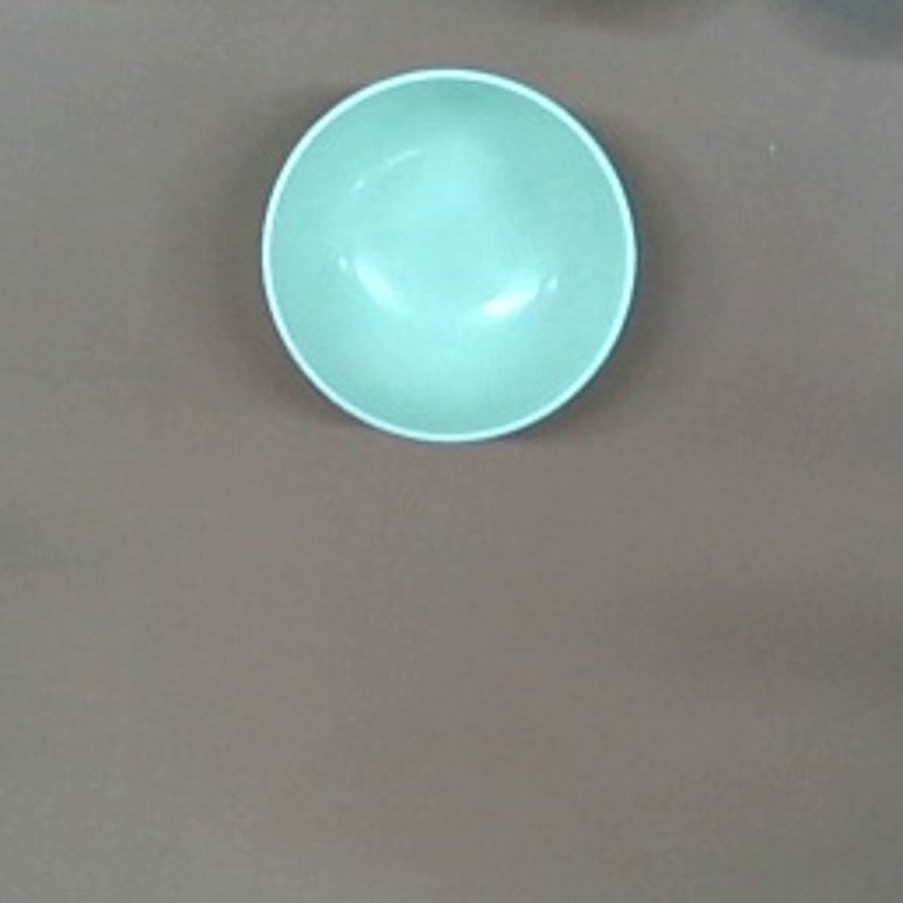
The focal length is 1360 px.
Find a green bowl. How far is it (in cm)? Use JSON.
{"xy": [449, 253], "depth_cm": 54.1}
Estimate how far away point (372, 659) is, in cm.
59.5
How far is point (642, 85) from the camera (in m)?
0.53
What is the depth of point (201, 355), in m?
0.56
